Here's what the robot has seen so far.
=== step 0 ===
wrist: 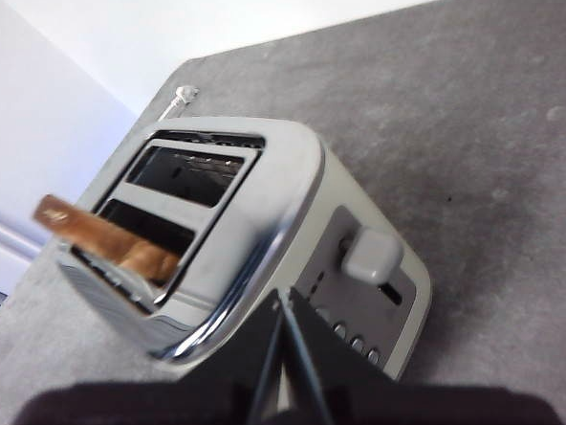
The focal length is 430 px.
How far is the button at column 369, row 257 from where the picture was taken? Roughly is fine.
220 millimeters
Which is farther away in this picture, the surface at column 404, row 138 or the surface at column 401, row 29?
The surface at column 401, row 29
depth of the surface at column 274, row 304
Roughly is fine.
115 millimeters
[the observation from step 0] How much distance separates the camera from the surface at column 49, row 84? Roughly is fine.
1183 millimeters
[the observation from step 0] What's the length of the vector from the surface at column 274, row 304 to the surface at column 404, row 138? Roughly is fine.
370 millimeters
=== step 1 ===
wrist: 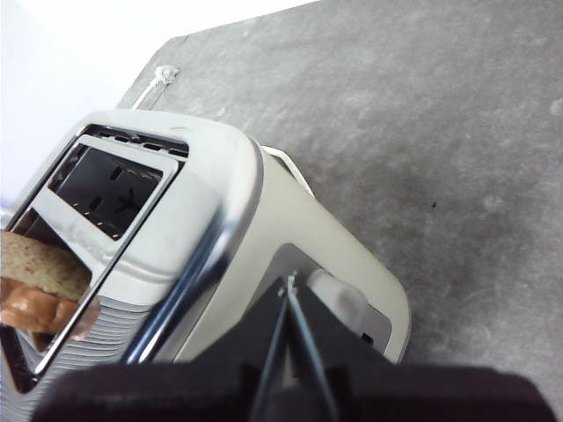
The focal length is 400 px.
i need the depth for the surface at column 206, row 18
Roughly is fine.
764 millimeters
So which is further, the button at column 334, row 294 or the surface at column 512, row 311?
The surface at column 512, row 311
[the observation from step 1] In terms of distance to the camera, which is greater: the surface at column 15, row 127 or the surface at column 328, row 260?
The surface at column 15, row 127
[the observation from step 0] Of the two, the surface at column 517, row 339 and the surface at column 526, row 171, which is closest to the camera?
The surface at column 517, row 339
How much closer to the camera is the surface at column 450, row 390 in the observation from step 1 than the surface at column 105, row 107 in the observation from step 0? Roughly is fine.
1240 millimeters
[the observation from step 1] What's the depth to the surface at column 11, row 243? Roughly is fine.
200 millimeters
